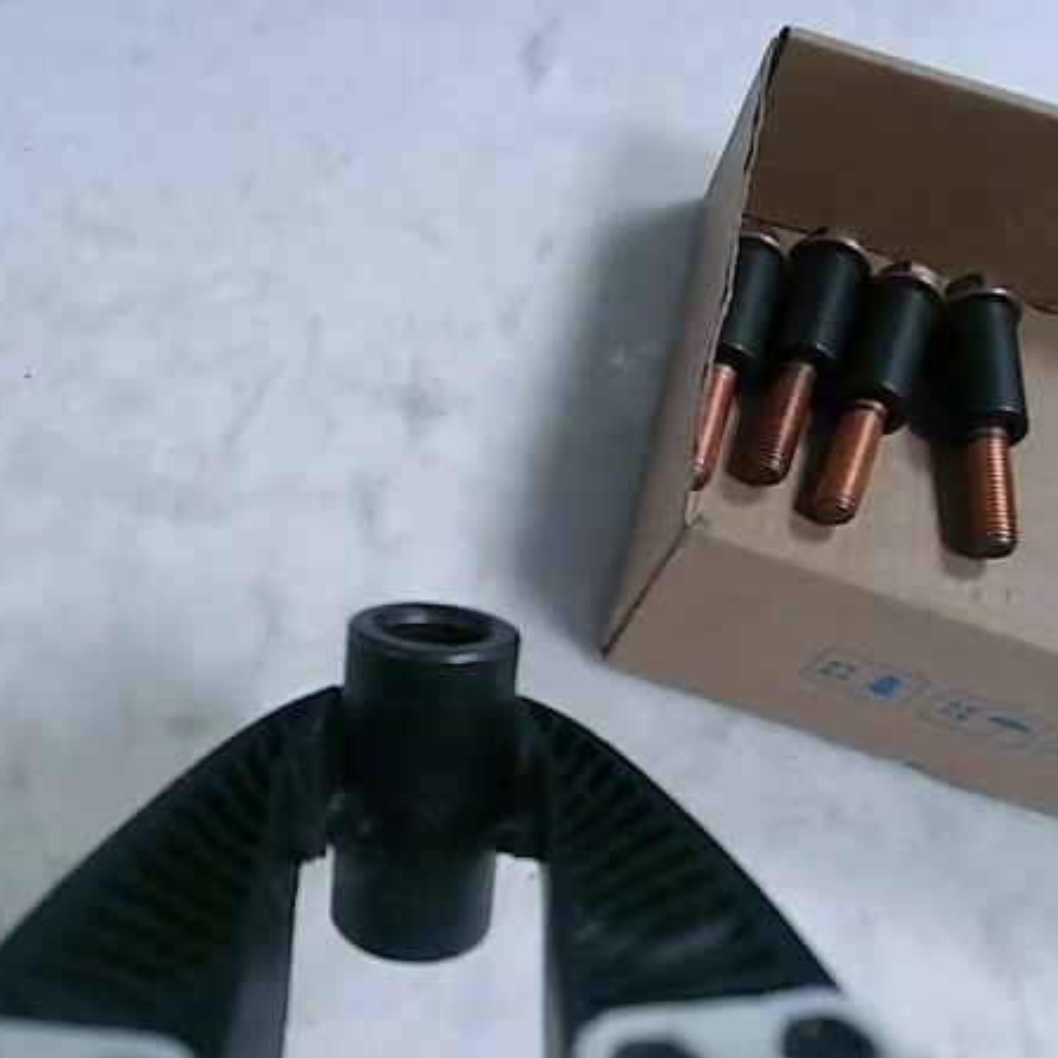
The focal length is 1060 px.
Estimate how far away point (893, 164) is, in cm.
25.8
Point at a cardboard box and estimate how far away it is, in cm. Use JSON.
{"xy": [929, 686], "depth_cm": 18.5}
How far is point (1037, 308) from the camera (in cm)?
28.0
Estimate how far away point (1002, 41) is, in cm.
35.6
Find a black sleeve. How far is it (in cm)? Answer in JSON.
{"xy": [416, 815], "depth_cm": 12.2}
